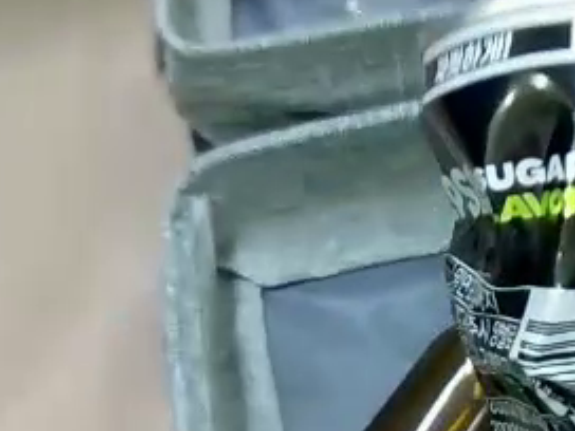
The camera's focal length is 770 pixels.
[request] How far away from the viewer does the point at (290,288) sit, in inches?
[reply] 16.1 inches
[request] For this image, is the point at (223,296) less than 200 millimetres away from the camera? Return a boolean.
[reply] false
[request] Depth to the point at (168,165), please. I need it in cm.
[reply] 47.2 centimetres
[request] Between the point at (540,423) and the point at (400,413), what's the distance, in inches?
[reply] 9.1 inches
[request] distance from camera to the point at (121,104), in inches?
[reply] 19.9 inches
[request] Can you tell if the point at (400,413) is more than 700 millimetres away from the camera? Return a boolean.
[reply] false
